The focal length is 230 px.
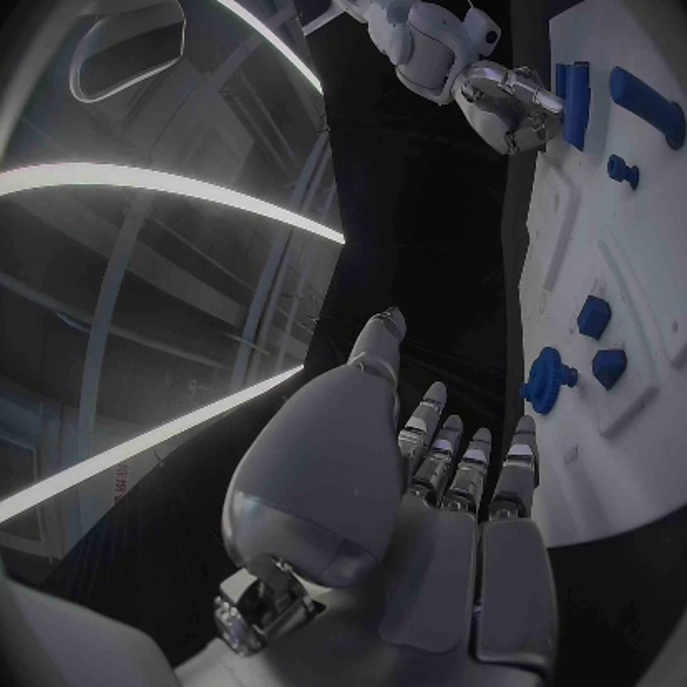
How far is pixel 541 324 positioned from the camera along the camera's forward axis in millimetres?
210

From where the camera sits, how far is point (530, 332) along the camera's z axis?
24.9 cm

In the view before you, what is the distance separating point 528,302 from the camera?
0.270 meters

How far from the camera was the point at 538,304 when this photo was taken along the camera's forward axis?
0.748ft
